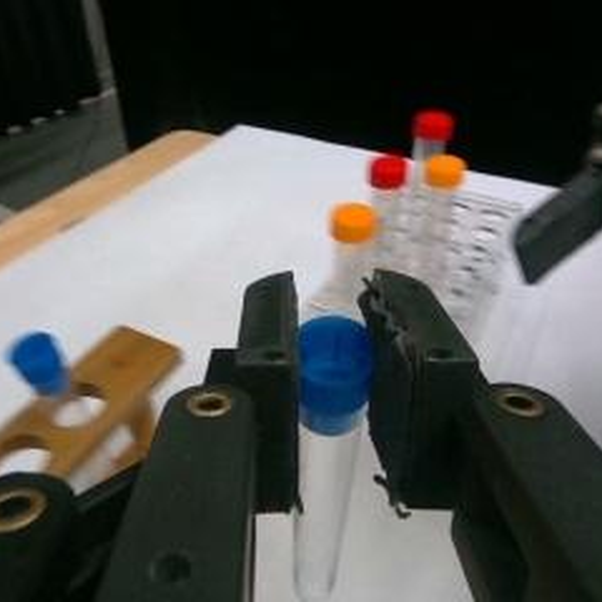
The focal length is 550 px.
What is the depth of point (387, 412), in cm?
8.5
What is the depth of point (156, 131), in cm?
151.6
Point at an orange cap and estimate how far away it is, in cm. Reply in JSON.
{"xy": [352, 214], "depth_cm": 25.3}
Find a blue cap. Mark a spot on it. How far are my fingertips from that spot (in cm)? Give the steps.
Where the fingertips would meet: at (327, 337), depth ≈ 11.4 cm
Blue cap: at (334, 337), depth ≈ 8.9 cm
Forward = object depth - fingertip depth = 8.9 - 11.4 = -2.5 cm
Right of the fingertips ≈ -0.1 cm
Down from the fingertips ≈ -0.2 cm
Straight-line distance = √(forward² + right² + down²) = √((-2.5)² + (-0.1)² + (-0.2)²) = 2.5 cm
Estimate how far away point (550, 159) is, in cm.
93.1
